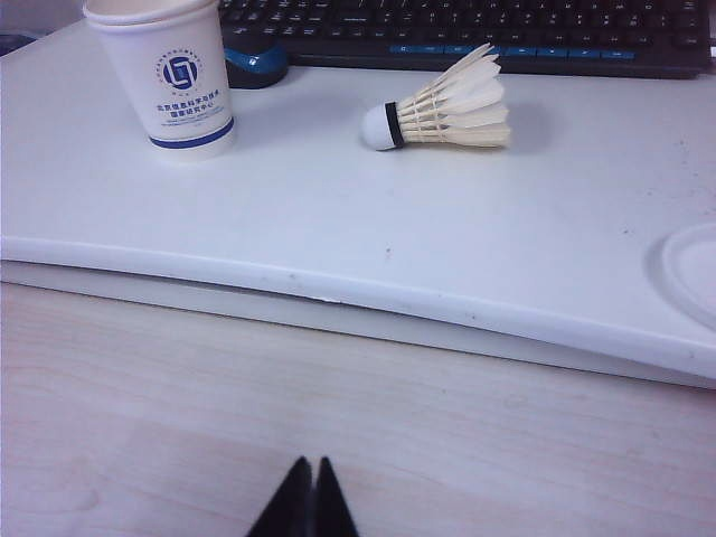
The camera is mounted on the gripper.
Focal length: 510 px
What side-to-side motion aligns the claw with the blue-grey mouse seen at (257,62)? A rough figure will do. left: 0.08 m
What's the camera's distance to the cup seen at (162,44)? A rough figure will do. 0.27 m
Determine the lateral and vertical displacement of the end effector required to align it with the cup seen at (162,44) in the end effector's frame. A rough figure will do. left: 0.10 m, up: 0.04 m
